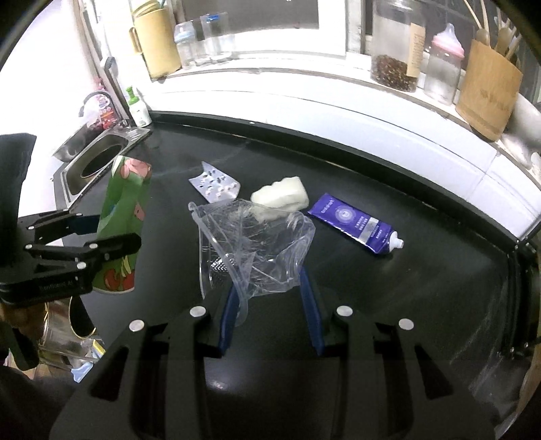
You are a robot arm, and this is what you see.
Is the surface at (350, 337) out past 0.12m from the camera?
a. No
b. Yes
a. No
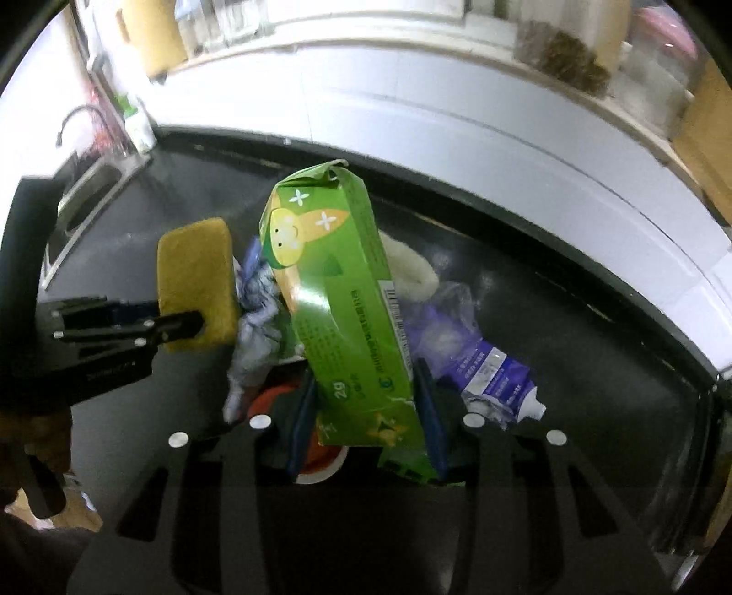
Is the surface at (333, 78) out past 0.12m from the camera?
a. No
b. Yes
b. Yes
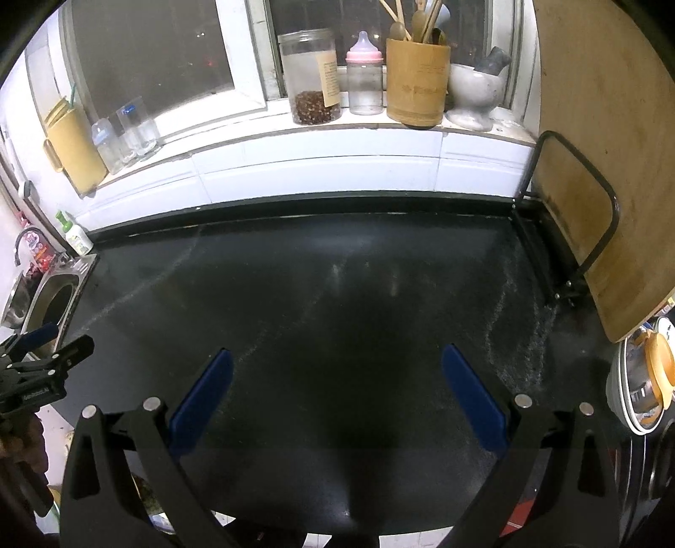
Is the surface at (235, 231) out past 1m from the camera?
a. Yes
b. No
b. No
